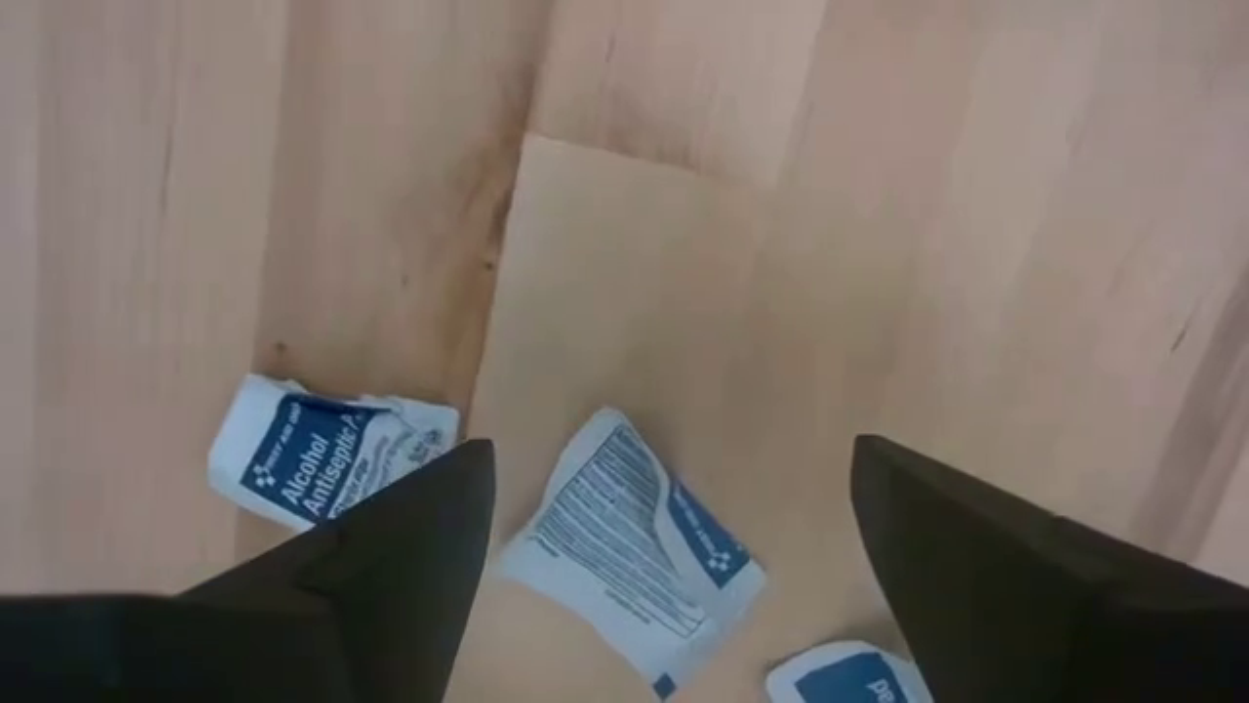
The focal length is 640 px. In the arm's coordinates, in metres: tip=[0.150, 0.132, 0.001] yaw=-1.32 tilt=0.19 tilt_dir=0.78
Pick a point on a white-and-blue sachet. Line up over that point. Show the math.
White-and-blue sachet: pixel (629, 551)
Where the gripper would land: (683, 434)
Offset right in the image ≈ -0.011 m
Offset up in the image ≈ -0.025 m
Image right, in the arm's axes = (cos(yaw), sin(yaw)) = (cos(-1.32), sin(-1.32)) = (0.248, -0.969)
Image up, in the arm's axes = (-sin(yaw), cos(yaw)) = (0.969, 0.248)
Move = offset right · image right + offset up · image up = -0.011 · (0.248, -0.969) + (-0.025) · (0.969, 0.248) = (-0.027, 0.004) m
Goal = tip + move = (0.150, 0.132) + (-0.027, 0.004) = (0.123, 0.136) m
Length of the move = √((-0.027)² + 0.004²) = 0.027 m
Lined up to begin with (within 0.02 m)? 0.027 ≥ 0.02, so no
